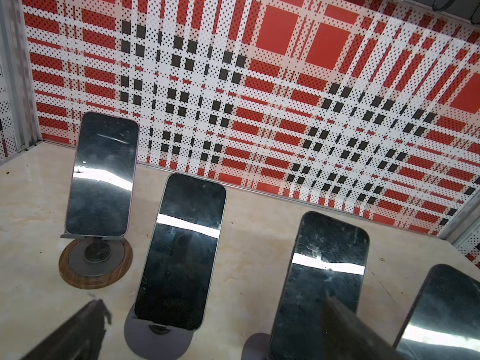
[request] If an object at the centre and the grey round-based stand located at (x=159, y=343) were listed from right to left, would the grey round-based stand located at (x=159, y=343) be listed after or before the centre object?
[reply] after
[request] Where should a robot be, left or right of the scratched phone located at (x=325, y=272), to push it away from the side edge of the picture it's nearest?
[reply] right
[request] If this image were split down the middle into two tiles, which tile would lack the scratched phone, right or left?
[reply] left
